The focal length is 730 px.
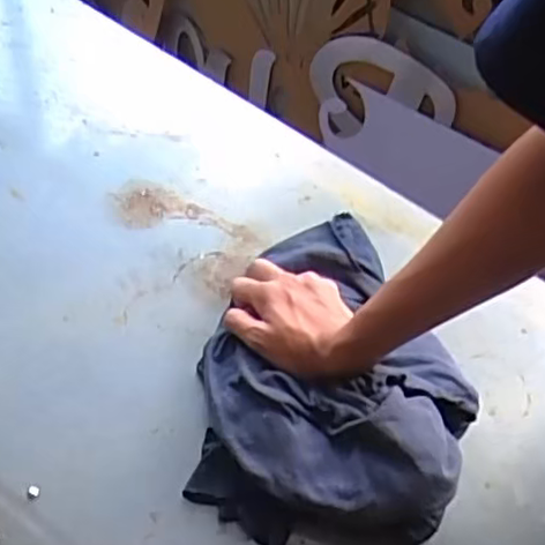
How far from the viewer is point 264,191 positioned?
0.740m

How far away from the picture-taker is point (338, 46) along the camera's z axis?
4.797ft

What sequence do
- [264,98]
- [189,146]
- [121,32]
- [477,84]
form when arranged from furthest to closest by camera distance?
[264,98]
[477,84]
[121,32]
[189,146]

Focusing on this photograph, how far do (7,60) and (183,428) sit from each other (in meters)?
0.508

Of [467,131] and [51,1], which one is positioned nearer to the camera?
[51,1]

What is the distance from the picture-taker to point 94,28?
0.879 metres

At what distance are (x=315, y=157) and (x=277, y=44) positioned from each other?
0.872 metres

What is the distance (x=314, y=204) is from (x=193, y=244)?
0.429ft

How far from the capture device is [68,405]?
0.605 metres

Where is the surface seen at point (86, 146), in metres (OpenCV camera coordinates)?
(-0.199, -0.135, 0.761)

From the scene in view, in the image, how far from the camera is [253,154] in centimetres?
76.0

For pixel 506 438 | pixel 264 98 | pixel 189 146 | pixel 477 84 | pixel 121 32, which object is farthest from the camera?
pixel 264 98

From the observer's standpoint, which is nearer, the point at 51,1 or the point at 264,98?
the point at 51,1

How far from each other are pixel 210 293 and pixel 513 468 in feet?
0.957

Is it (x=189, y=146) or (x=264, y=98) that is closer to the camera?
(x=189, y=146)

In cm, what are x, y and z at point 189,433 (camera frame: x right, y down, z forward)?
(-6.6, 12.8, 59.5)

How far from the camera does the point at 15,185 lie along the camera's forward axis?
72.6cm

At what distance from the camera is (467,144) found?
1.433 m

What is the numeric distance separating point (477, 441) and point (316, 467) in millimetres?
148

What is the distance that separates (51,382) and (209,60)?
1228mm

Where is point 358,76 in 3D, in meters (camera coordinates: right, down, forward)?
(0.178, -0.405, 1.474)

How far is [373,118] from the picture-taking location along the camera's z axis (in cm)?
151.1

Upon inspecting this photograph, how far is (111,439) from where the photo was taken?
59.1 centimetres
